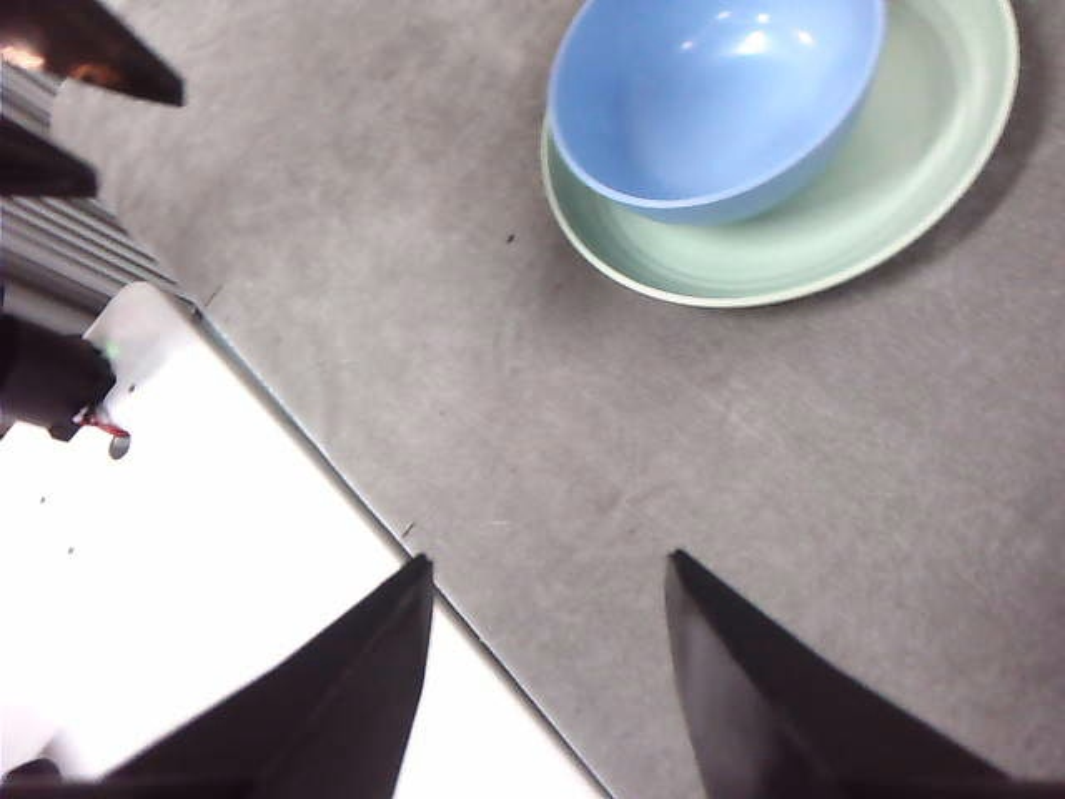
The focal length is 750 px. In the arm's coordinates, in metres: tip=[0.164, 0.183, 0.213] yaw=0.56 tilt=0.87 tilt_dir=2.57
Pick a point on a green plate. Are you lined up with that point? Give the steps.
Green plate: at (926, 133)
Spot straight below the gripper: (777, 655)
Offset right in the image ≈ 0.084 m
Offset up in the image ≈ 0.196 m
Image right, in the arm's axes = (cos(yaw), sin(yaw)) = (cos(0.56), sin(0.56)) = (0.847, 0.531)
Image up, in the arm's axes = (-sin(yaw), cos(yaw)) = (-0.531, 0.847)
Move = offset right × image right + offset up × image up = 0.084 × (0.847, 0.531) + 0.196 × (-0.531, 0.847) = (-0.033, 0.211) m
Goal = tip + move = (0.164, 0.183) + (-0.033, 0.211) = (0.131, 0.394) m
Distance to move = √((-0.033)² + 0.211²) = 0.214 m
Lined up (within 0.02 m)? 0.214 ≥ 0.02, so no
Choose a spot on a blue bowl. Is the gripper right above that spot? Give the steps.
Blue bowl: at (696, 112)
Spot straight below the gripper: (777, 655)
Offset right in the image ≈ -0.007 m
Offset up in the image ≈ 0.246 m
Image right, in the arm's axes = (cos(yaw), sin(yaw)) = (cos(0.56), sin(0.56)) = (0.847, 0.531)
Image up, in the arm's axes = (-sin(yaw), cos(yaw)) = (-0.531, 0.847)
Move = offset right × image right + offset up × image up = -0.007 × (0.847, 0.531) + 0.246 × (-0.531, 0.847) = (-0.137, 0.205) m
Goal = tip + move = (0.164, 0.183) + (-0.137, 0.205) = (0.027, 0.388) m
Distance to move = √((-0.137)² + 0.205²) = 0.247 m
Lined up (within 0.02 m)? 0.247 ≥ 0.02, so no
